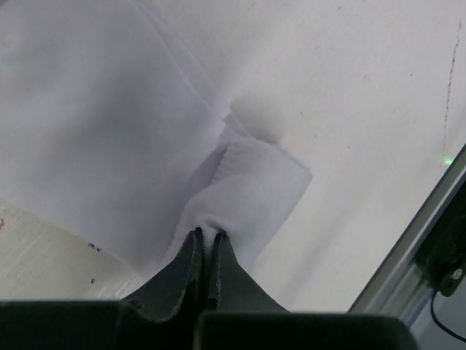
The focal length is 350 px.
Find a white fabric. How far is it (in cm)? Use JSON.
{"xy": [81, 114], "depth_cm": 13.1}
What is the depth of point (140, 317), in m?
0.04
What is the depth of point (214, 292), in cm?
8.4
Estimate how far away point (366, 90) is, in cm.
20.4
